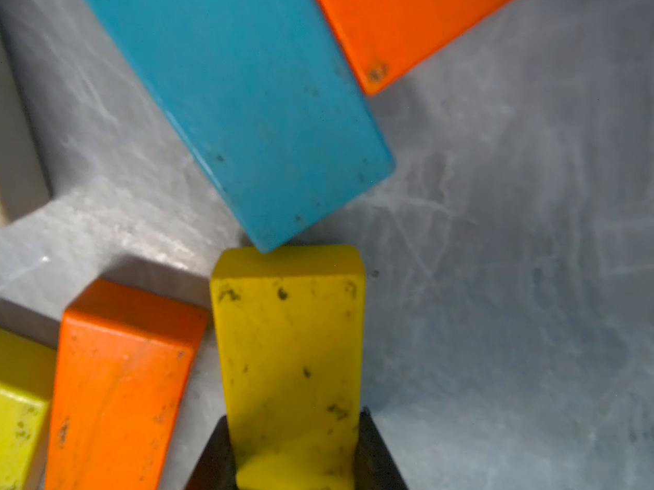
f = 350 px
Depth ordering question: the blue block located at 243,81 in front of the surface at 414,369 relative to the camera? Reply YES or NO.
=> YES.
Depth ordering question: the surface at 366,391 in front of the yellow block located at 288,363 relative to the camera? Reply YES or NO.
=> NO.
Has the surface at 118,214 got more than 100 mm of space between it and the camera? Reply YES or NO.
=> NO.
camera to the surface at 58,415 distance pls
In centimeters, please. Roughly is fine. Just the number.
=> 8
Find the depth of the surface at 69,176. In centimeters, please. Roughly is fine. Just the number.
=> 7
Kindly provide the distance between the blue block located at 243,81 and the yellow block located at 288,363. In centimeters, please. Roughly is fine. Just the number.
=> 5
